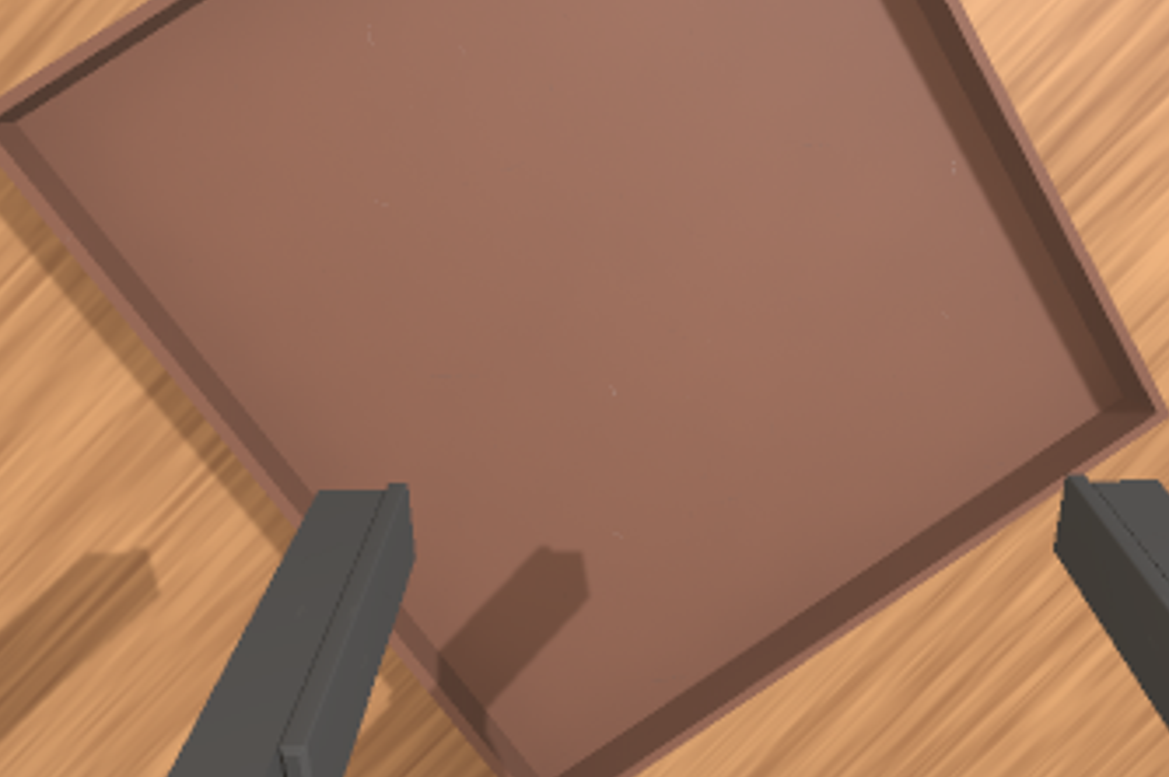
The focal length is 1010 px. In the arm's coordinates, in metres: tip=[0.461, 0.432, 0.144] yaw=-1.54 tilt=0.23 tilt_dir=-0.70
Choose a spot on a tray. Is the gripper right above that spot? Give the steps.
Tray: pixel (603, 225)
Where the gripper would land: (619, 324)
Error right in the picture ≈ -0.003 m
Error up in the picture ≈ 0.019 m
Picture right, in the arm's axes = (cos(yaw), sin(yaw)) = (cos(-1.54), sin(-1.54)) = (0.031, -1.000)
Picture up, in the arm's axes = (-sin(yaw), cos(yaw)) = (1.000, 0.031)
Move = error right · picture right + error up · picture up = -0.003 · (0.031, -1.000) + 0.019 · (1.000, 0.031) = (0.019, 0.004) m
New position = tip + move = (0.461, 0.432) + (0.019, 0.004) = (0.480, 0.436) m
Distance to move = √(0.019² + 0.004²) = 0.019 m
Lined up (within 0.02 m)? 0.019 < 0.02, so yes
